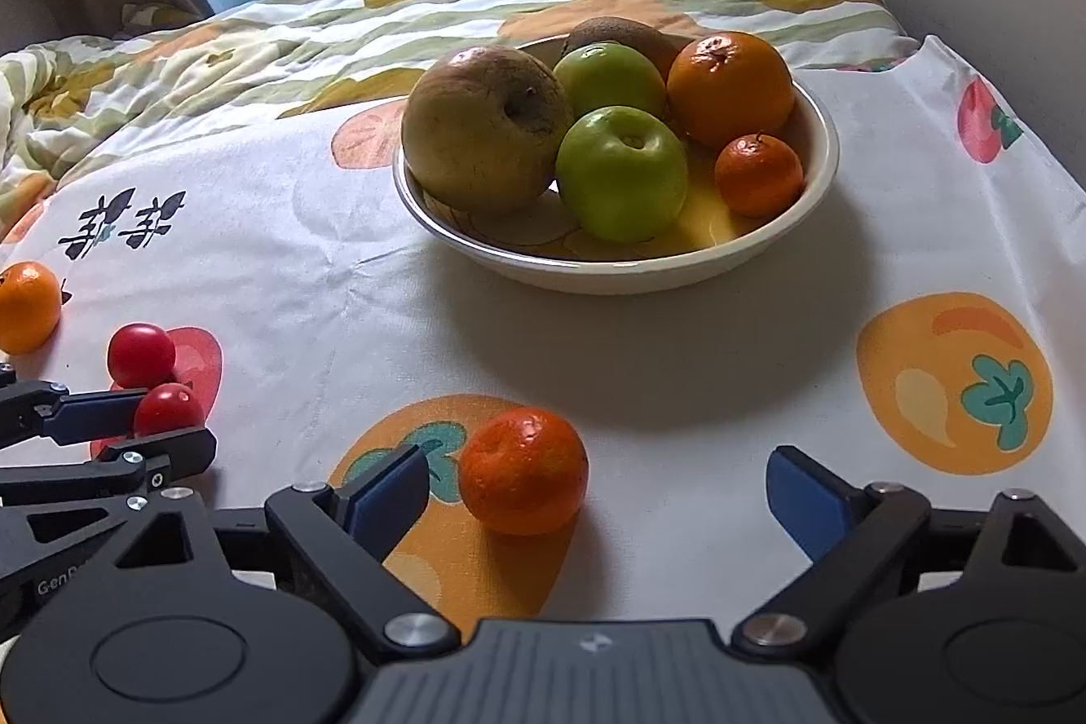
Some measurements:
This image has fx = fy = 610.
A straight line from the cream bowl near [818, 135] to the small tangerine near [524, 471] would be 19.5 cm long.
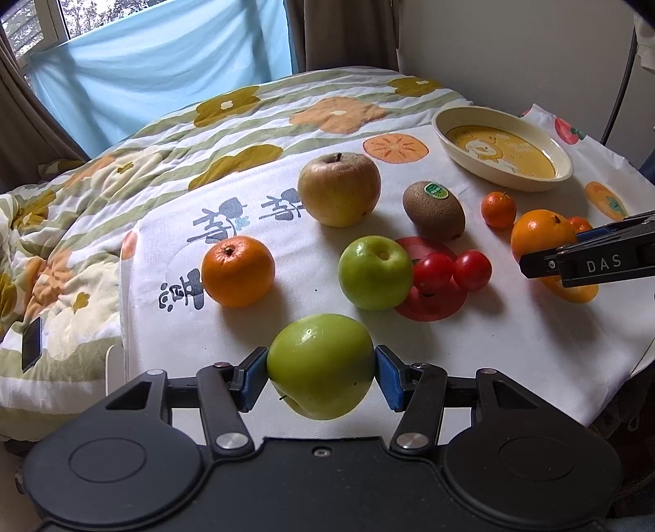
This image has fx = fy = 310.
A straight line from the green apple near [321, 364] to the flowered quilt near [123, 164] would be 106.2 cm long.
